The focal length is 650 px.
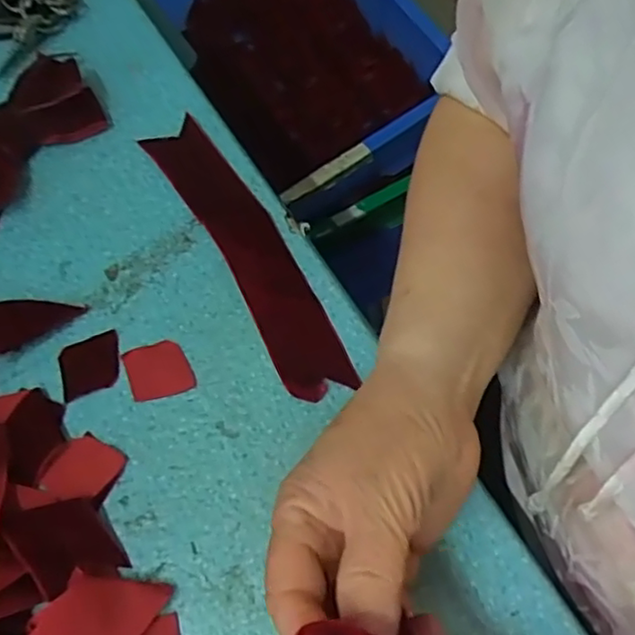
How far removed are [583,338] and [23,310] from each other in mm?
307

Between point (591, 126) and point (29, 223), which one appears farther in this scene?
point (29, 223)

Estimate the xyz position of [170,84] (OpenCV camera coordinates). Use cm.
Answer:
(-10.3, -16.4, 45.5)

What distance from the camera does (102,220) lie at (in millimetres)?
411

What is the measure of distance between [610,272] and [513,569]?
0.162m

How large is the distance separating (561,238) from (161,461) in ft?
0.751

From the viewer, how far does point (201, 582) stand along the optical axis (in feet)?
1.015

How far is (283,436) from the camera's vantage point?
1.109ft

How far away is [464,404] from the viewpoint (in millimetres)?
286

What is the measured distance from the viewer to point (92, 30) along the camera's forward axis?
48.1cm

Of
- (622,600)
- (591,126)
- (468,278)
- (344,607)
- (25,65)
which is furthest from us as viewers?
(25,65)

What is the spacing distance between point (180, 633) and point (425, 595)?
0.115m

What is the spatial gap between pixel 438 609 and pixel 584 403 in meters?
0.123

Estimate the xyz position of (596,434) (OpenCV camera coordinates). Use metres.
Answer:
(0.102, 0.043, 0.235)

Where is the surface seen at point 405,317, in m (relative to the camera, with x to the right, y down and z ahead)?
(0.041, 0.000, 0.297)

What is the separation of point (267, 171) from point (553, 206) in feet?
1.705

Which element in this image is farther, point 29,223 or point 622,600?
point 29,223

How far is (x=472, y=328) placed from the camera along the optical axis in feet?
0.960

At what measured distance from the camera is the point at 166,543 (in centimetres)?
32.0

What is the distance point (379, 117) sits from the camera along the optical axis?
0.700 meters

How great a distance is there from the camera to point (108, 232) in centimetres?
40.6

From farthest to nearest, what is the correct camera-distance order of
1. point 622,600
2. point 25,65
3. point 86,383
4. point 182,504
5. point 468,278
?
point 25,65 → point 86,383 → point 182,504 → point 468,278 → point 622,600

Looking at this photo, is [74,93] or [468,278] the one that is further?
[74,93]
